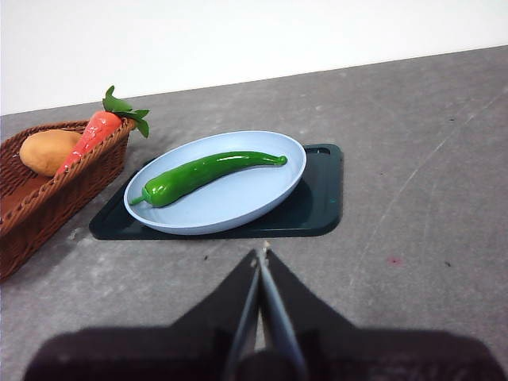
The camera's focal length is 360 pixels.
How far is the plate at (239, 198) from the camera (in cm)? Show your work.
Actual size ≈ 19.1 cm
Opposite edges: (127, 210), (305, 157)
Apparent size = sqrt((305 - 127)^2 + (210 - 157)^2) = 186 px
Depth = focal length * actual size / apparent size = 360 * 19.1 / 186 = 37.0 cm
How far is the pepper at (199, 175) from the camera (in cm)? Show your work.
Actual size ≈ 15.6 cm
Opposite edges: (133, 199), (265, 153)
Apparent size = sqrt((265 - 133)^2 + (199 - 153)^2) = 140 px
Depth = focal length * actual size / apparent size = 360 * 15.6 / 140 = 40.1 cm
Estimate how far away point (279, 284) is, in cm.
9.9
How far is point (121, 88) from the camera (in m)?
0.802
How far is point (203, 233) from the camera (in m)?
0.330
